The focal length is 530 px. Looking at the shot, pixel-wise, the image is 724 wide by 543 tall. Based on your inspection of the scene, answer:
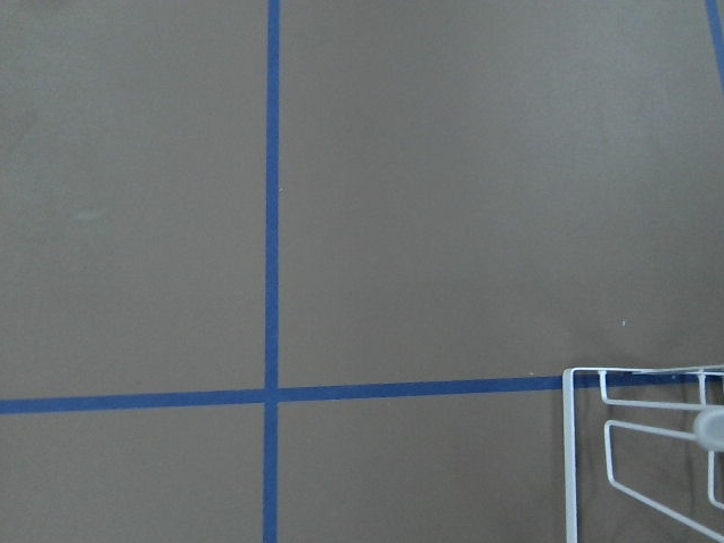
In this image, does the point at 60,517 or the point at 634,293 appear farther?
the point at 634,293

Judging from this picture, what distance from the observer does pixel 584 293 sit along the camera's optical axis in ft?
1.40

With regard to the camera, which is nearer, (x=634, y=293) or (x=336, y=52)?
(x=634, y=293)

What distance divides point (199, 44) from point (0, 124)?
0.569 ft

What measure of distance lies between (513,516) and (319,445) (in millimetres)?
151

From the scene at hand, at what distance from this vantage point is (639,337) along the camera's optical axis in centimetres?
42.0

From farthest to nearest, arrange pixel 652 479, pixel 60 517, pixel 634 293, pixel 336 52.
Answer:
pixel 336 52, pixel 634 293, pixel 652 479, pixel 60 517

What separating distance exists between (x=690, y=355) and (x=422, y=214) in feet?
0.79

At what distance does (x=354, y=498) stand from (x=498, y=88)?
35.5cm

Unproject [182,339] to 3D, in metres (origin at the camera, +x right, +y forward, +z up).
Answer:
(-0.135, 0.399, -0.052)

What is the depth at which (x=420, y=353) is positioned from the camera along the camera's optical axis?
0.41 metres

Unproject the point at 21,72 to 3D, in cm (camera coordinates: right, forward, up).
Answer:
(-28.3, 43.6, 16.5)

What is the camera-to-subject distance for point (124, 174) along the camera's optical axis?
423 mm

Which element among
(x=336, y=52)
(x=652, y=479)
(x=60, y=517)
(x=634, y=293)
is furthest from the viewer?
(x=336, y=52)

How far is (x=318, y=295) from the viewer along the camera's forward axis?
41.2cm

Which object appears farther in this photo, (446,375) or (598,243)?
(598,243)

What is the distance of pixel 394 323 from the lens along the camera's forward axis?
41.0 centimetres

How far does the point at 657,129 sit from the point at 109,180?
0.46 meters

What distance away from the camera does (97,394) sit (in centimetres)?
38.7

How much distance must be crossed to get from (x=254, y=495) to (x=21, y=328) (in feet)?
0.70

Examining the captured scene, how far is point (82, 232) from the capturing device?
1.348ft

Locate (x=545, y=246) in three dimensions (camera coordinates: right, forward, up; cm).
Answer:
(15.0, 43.2, 2.0)

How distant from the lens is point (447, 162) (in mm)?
442
